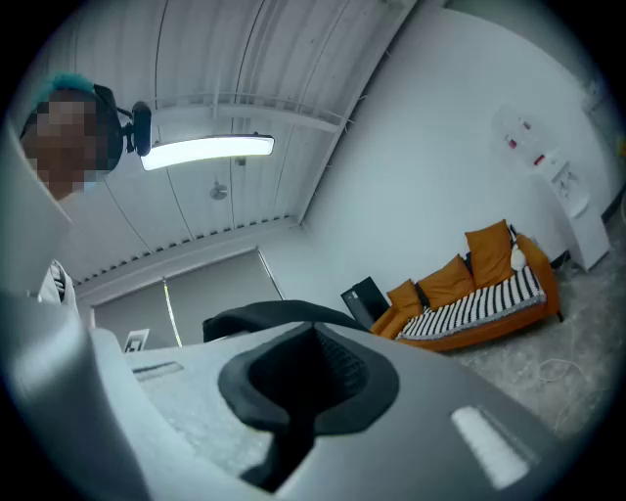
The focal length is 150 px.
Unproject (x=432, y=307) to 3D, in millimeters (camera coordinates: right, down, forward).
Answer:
(1211, 587, 1219)

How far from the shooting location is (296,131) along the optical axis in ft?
5.131

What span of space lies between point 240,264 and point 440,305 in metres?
2.832

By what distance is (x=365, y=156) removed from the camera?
1658 millimetres

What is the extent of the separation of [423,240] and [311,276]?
179.9cm

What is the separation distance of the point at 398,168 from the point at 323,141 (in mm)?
1125

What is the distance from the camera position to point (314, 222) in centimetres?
284.9

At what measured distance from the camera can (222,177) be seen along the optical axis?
1552 millimetres

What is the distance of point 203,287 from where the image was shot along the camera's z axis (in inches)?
78.22

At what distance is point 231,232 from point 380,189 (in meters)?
2.397

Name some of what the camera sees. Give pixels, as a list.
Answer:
- black material (294, 377)

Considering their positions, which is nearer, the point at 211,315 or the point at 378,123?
the point at 378,123

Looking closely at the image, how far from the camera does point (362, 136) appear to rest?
1584mm

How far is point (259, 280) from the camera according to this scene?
238.0cm

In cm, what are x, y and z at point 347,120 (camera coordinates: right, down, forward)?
(45.3, -175.9, 160.3)

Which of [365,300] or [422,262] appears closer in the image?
[422,262]

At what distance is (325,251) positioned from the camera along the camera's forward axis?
285.1 cm

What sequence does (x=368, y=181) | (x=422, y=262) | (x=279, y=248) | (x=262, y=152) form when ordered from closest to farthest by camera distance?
1. (x=262, y=152)
2. (x=422, y=262)
3. (x=368, y=181)
4. (x=279, y=248)
